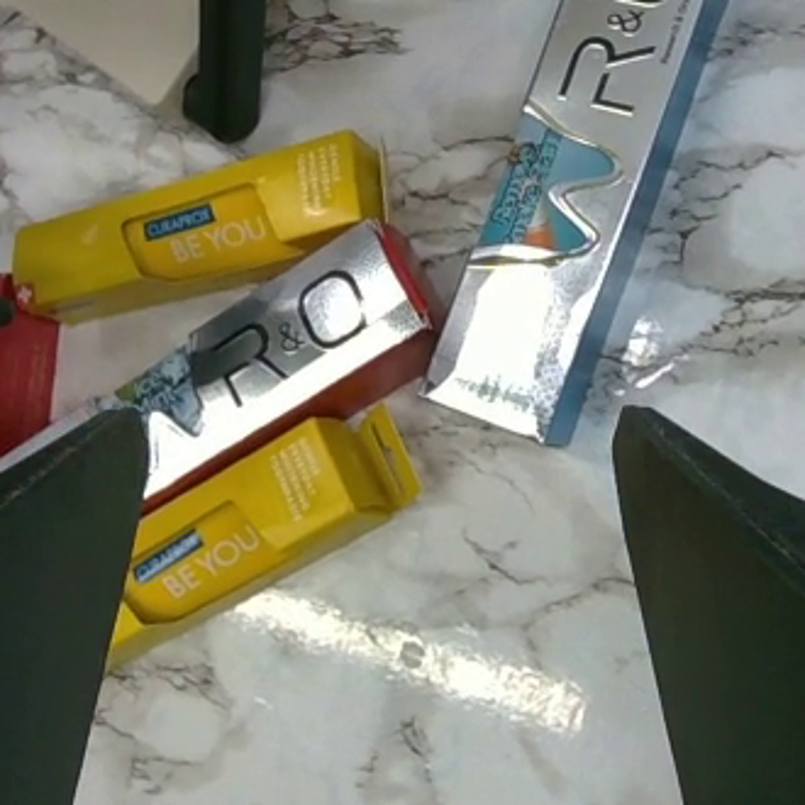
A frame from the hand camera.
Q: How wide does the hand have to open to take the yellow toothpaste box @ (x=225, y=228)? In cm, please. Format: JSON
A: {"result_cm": 4.6}
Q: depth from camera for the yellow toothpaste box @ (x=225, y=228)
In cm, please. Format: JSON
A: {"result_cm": 37.5}
